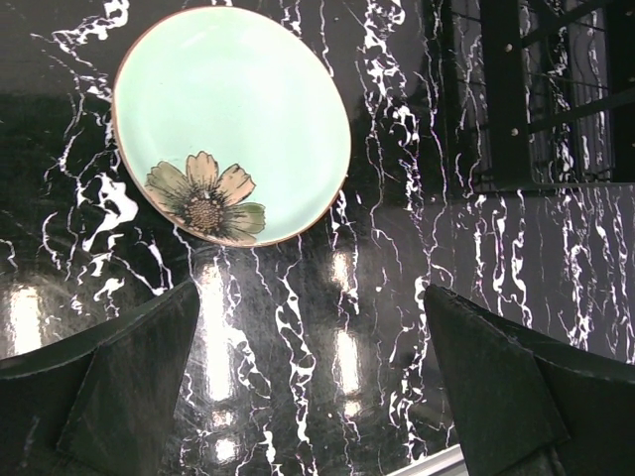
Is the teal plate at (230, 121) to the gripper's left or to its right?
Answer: Left, that's it.
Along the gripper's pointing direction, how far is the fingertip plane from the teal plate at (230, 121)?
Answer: 21 centimetres or so.
